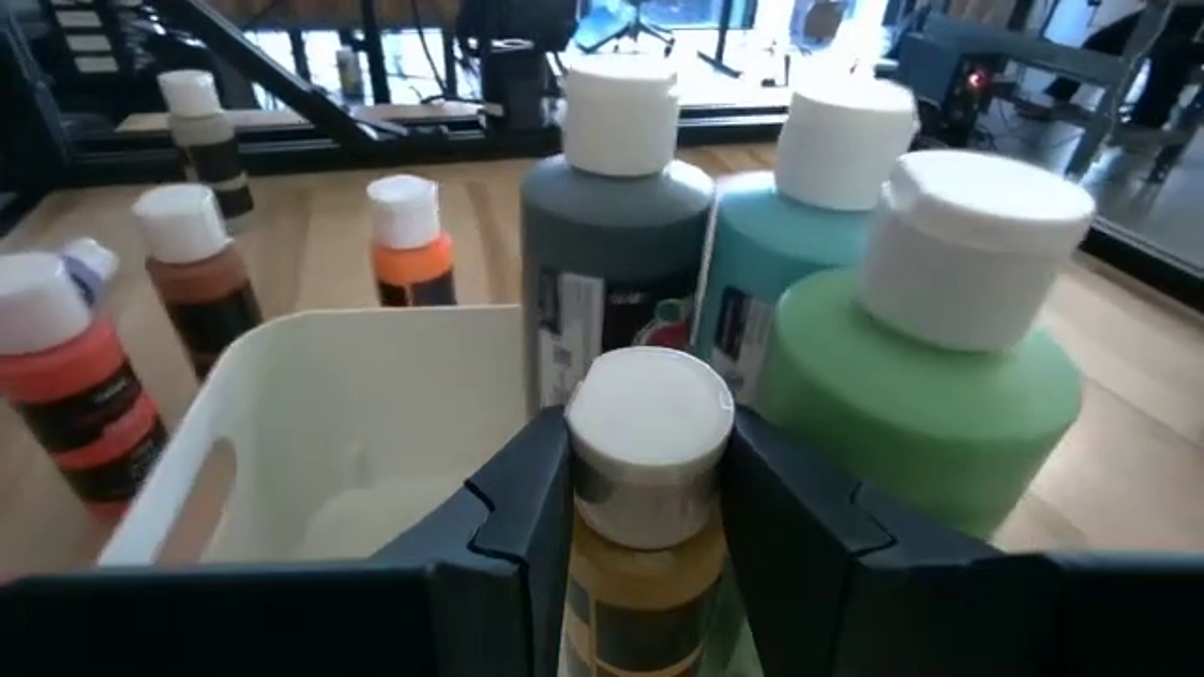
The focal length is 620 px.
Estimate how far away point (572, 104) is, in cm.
12.4
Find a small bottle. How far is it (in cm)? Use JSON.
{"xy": [194, 262], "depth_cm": 23.4}
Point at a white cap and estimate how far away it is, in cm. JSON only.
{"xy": [649, 414], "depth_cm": 9.3}
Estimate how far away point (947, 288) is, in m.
0.091
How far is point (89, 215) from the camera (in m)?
0.426
